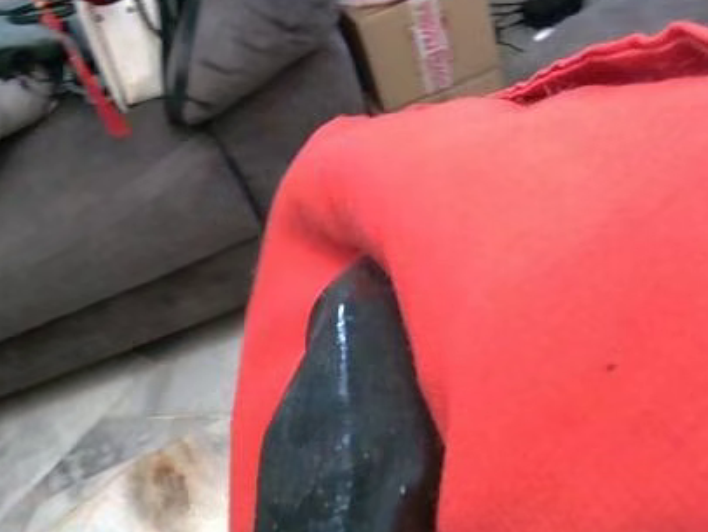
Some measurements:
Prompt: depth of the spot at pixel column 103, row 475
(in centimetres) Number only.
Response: 113.0

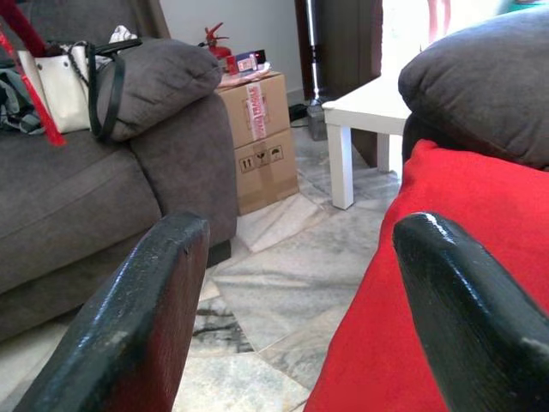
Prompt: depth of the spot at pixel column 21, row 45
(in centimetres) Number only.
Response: 90.9

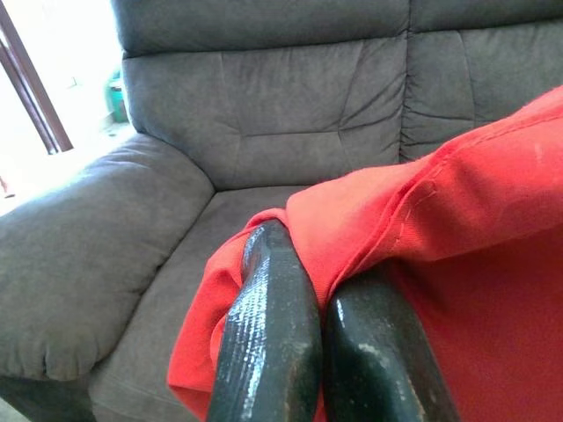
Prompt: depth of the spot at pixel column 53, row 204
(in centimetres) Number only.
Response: 59.7

